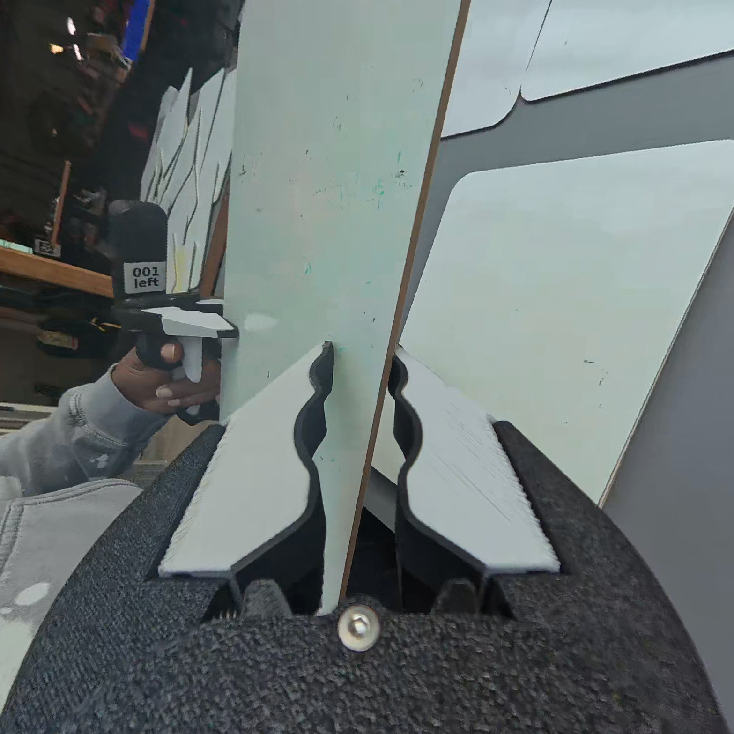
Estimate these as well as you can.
<question>Please tell me the depth of the point at 219,355 as seen from the camera. Answer in mm. Leave out the unit.</question>
<answer>351</answer>
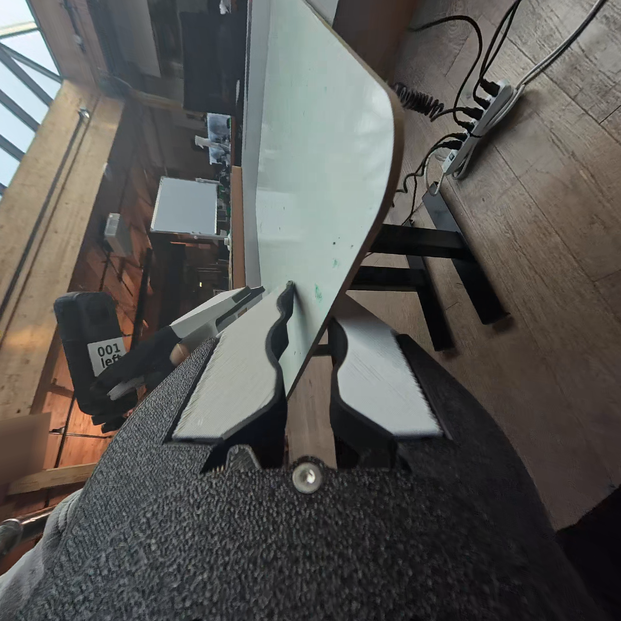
<question>Please tell me the depth of the point at 463,282 as seen from the camera. Answer in mm. Leave out the unit.</question>
<answer>860</answer>
